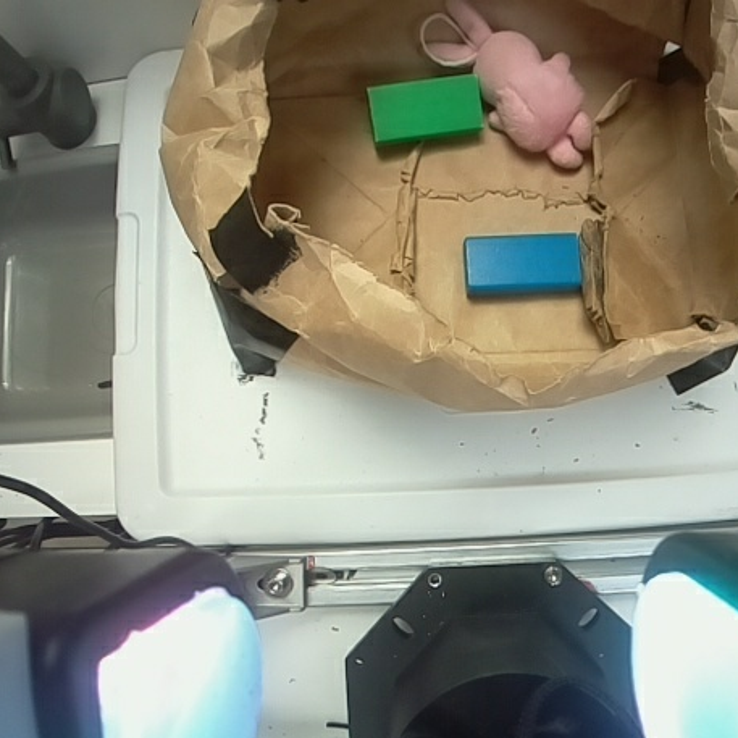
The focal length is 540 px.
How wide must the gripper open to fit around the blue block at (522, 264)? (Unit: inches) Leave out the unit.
1.3
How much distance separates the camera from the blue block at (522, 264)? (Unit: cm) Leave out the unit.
28.5
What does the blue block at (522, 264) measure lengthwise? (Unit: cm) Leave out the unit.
6.2
